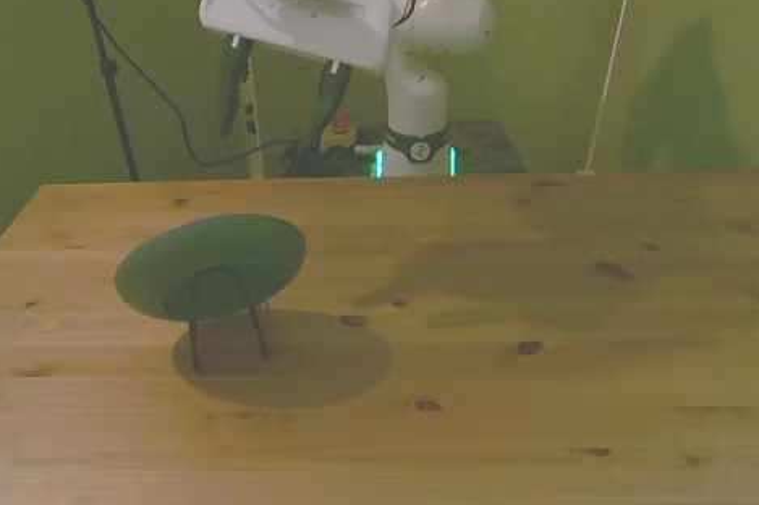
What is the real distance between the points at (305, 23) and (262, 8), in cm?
4.7
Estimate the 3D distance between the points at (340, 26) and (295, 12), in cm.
4.9
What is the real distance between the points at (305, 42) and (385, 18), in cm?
8.1
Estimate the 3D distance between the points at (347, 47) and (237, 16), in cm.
12.0
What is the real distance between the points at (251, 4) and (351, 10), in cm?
10.3
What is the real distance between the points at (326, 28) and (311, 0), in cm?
3.2
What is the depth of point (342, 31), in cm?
59.6
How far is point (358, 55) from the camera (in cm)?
59.2
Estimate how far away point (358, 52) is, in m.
0.59
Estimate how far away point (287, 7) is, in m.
0.61
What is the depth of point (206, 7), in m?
0.64
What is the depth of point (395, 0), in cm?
59.3
